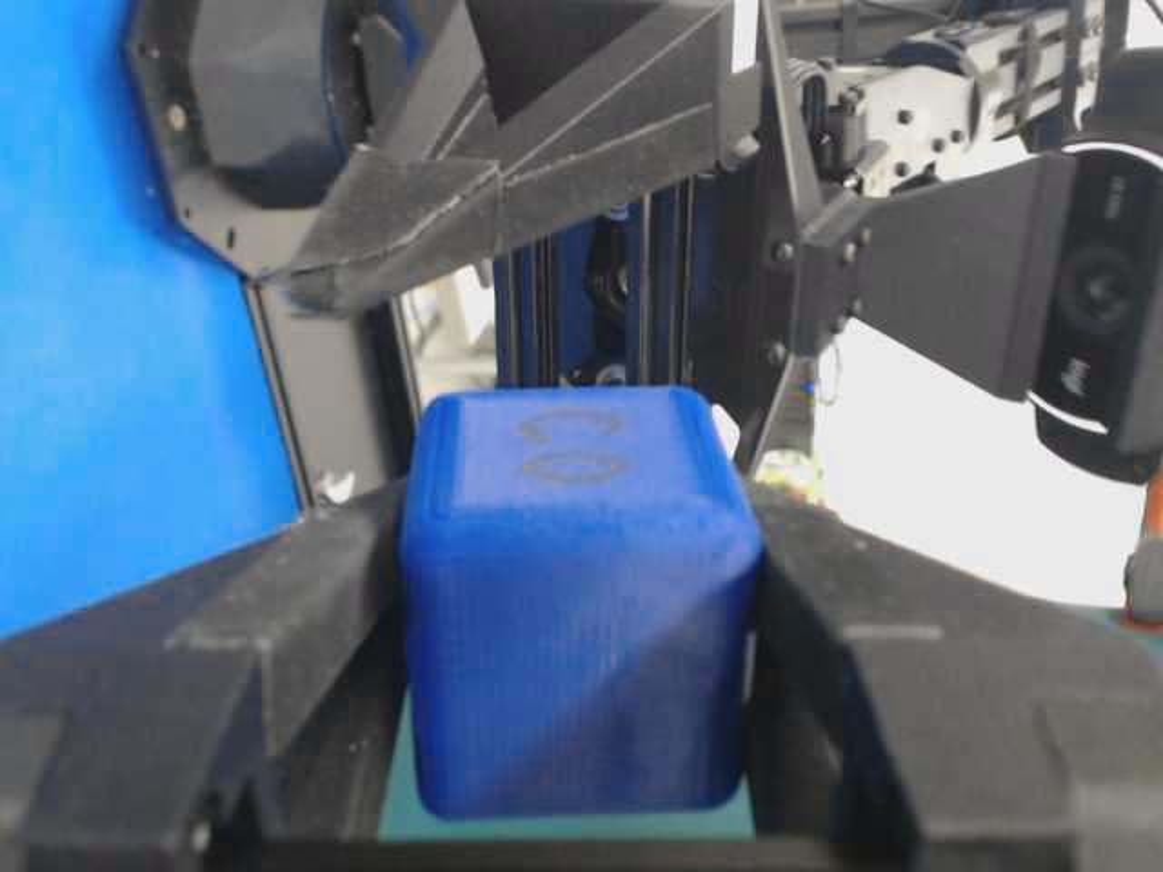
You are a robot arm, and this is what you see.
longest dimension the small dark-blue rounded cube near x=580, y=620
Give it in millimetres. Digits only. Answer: 49
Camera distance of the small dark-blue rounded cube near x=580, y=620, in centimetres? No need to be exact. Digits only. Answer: 11
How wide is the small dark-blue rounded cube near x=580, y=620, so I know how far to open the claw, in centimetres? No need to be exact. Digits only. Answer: 3
